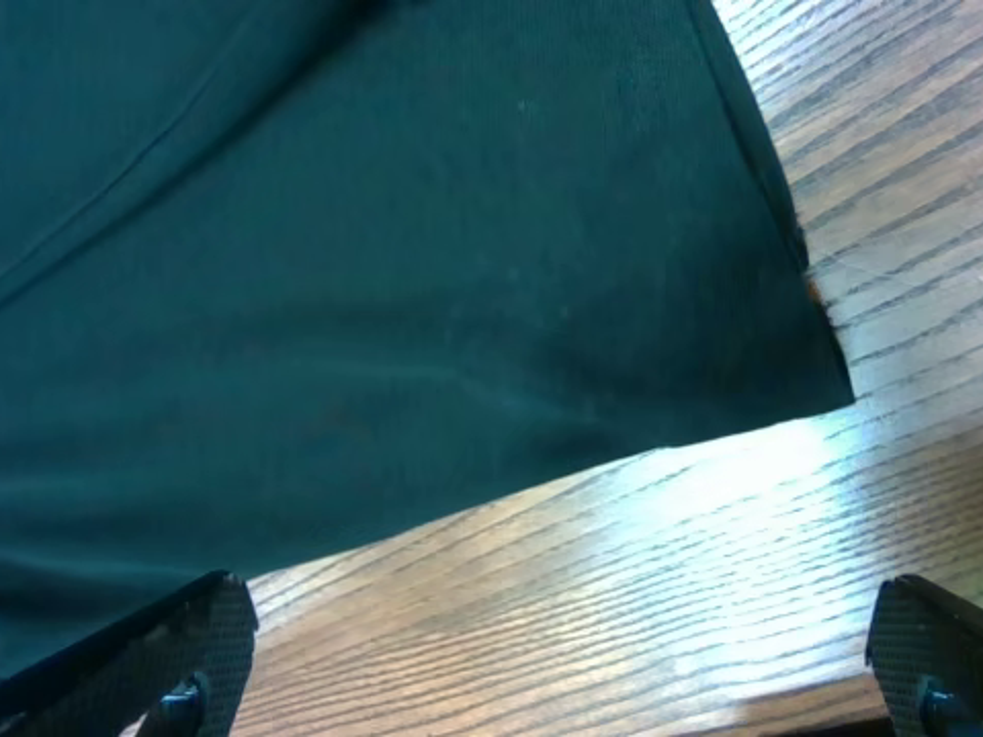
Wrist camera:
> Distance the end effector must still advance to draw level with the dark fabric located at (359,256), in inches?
5.2 in
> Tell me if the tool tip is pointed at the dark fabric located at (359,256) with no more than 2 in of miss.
No
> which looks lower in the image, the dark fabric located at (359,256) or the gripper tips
The gripper tips
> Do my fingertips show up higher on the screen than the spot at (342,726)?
Yes
